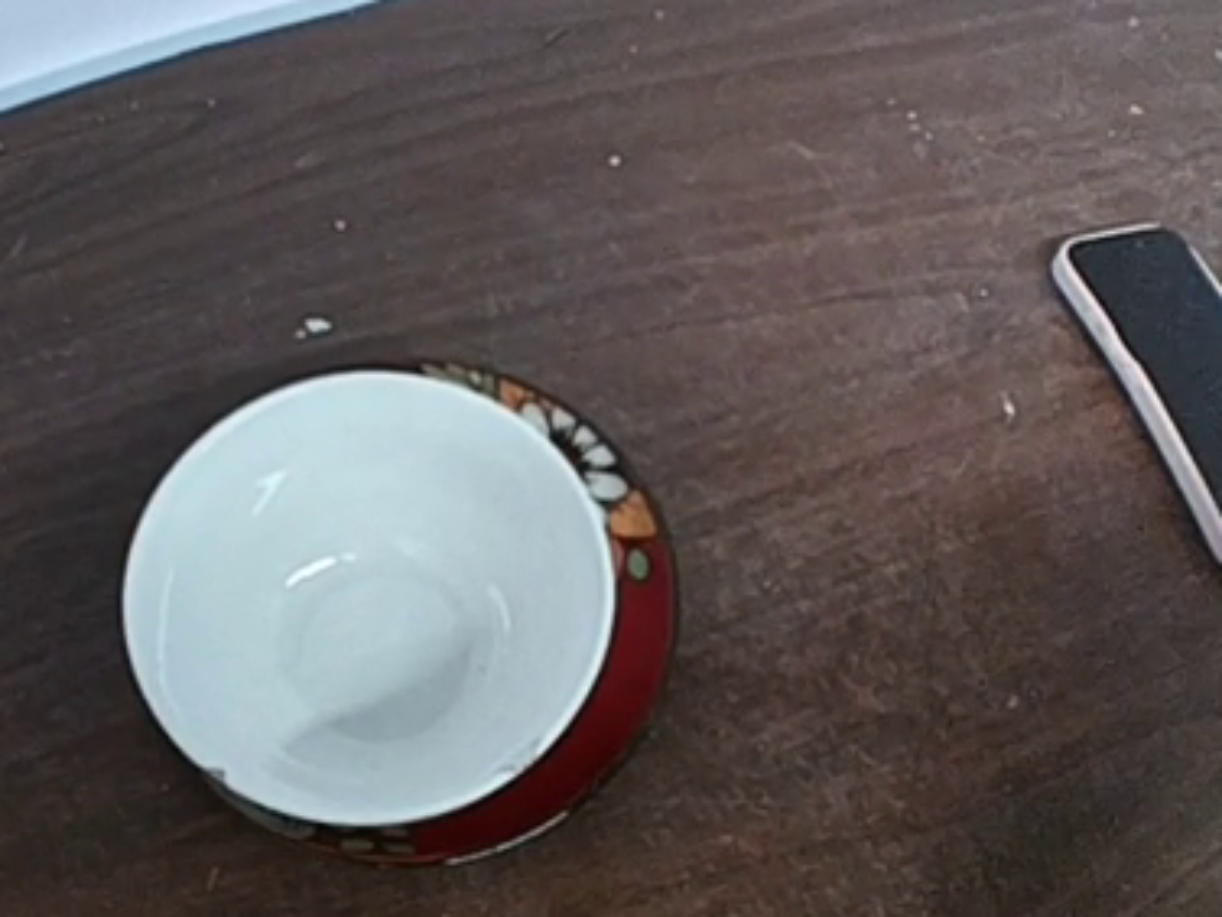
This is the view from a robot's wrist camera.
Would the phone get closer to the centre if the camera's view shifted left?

No.

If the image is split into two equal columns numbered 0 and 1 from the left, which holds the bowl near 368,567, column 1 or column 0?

Column 0.

